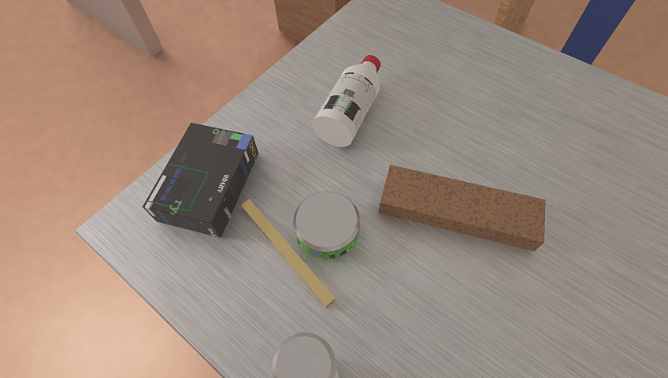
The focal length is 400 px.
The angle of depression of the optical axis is 60 degrees.
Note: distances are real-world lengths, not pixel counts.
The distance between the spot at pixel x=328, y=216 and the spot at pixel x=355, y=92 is 19.2cm.
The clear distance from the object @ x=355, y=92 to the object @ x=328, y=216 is 8.9cm.
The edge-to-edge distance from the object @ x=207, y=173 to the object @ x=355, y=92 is 8.7cm.
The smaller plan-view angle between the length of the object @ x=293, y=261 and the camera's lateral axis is 49 degrees.
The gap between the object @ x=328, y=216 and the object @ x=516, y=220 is 3.1cm.
